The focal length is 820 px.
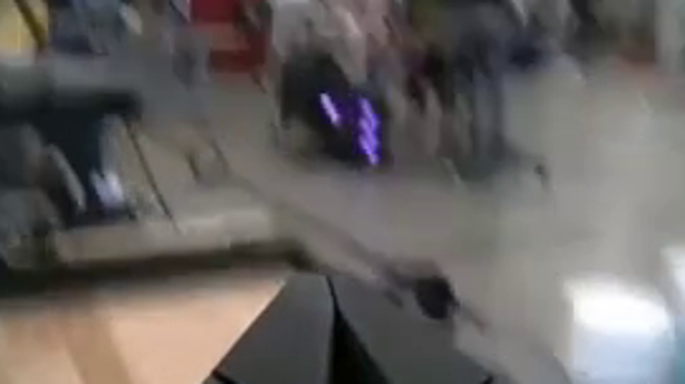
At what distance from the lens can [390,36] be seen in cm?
544.8

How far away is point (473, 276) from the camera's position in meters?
3.42

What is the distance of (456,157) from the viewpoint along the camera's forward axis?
540.3 cm

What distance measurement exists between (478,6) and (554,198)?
129.6cm

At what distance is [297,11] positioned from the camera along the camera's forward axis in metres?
5.45

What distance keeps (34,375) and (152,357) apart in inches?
3.28

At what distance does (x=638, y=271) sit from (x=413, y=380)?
3.66m

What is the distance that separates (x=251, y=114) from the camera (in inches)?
218.89

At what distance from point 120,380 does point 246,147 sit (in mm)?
5017

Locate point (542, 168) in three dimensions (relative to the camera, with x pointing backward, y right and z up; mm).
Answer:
(-5283, 1221, 153)

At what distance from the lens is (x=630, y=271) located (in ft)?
11.55

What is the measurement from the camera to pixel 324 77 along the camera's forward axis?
5389 millimetres

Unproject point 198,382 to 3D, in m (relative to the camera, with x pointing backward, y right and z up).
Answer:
(-0.545, -0.097, -0.127)

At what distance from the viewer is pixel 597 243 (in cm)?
385.2

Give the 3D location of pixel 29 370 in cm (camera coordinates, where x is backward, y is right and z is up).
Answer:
(-55.0, -21.7, -12.3)

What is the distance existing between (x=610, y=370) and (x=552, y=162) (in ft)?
17.47

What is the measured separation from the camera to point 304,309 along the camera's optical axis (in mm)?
93
